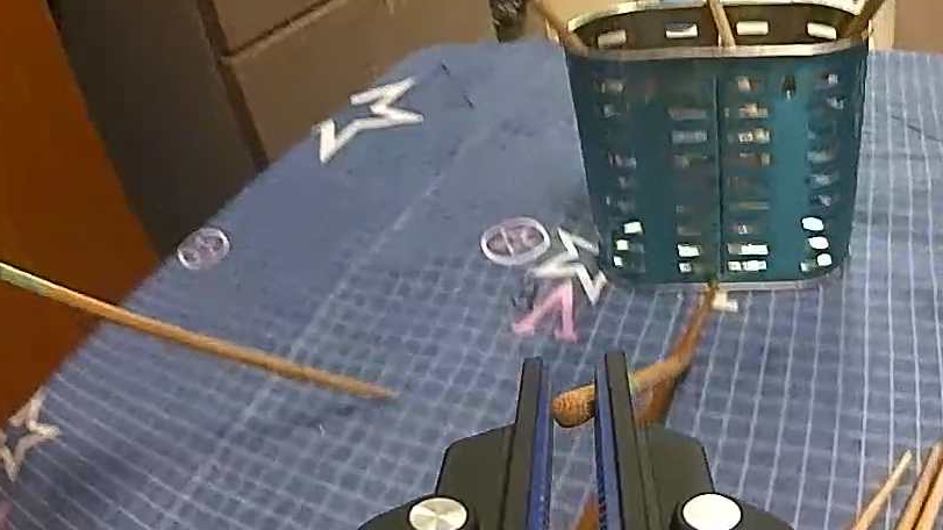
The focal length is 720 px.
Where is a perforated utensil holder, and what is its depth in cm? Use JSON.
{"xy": [723, 164], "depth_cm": 34.4}
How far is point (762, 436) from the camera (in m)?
0.297
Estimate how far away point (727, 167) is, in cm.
34.5
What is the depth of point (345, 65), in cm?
92.6
